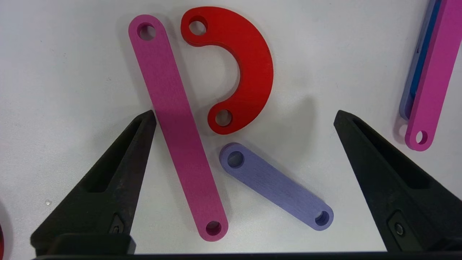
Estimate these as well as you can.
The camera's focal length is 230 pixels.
(1) A lid slides in horizontally and hides the red C-shaped curve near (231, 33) only after hiding the pink strip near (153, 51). From which side of the image does it enter: left or right?
Solution: left
(2) Is a leftward move in the image the correct choice for getting from the red C-shaped curve to the pink strip?
Solution: yes
